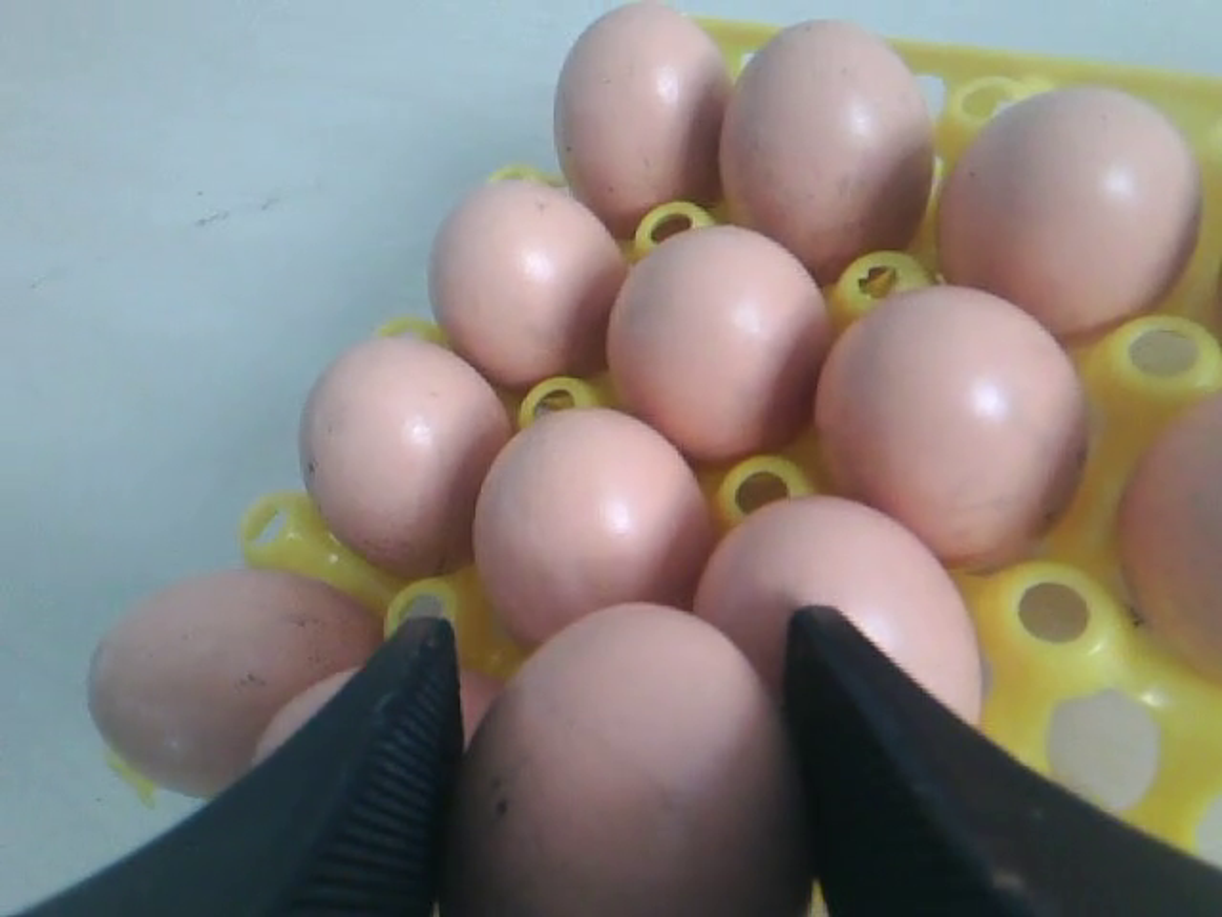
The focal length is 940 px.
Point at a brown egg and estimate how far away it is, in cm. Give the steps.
Location: (829, 125)
Edges: (739, 80), (922, 212)
Span in the image = √((922 − 739)² + (212 − 80)²) = 226 px
Actual span ≈ 4.2 cm
Distance = focal length × actual span ÷ span in the image = 940 × 4.2 ÷ 226 = 17.5 cm
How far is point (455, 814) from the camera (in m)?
0.10
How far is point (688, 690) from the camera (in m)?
0.10
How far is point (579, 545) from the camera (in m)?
0.14
